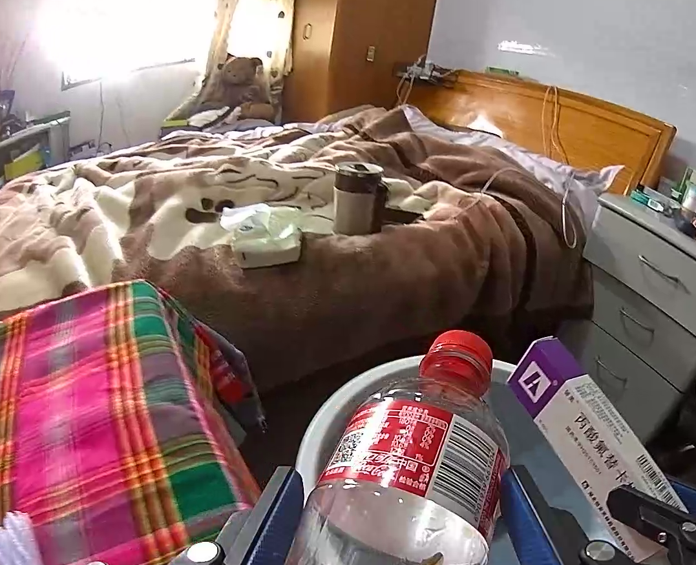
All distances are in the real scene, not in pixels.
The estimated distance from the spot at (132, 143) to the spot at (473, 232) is 236 centimeters.
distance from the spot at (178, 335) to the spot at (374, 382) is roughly 24 centimeters
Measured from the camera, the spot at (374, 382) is 29 centimeters away.
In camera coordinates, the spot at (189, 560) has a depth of 6 centimeters.
